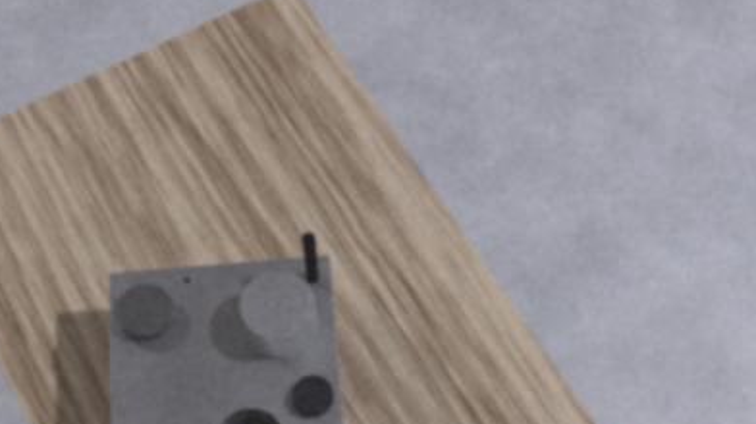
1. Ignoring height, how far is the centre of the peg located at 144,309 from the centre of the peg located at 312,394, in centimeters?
13.2 centimeters
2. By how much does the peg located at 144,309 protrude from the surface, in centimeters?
0.9 centimeters
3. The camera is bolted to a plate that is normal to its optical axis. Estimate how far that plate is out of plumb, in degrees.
60°
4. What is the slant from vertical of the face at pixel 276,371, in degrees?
90°
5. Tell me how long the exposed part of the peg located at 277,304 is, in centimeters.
3.0 centimeters
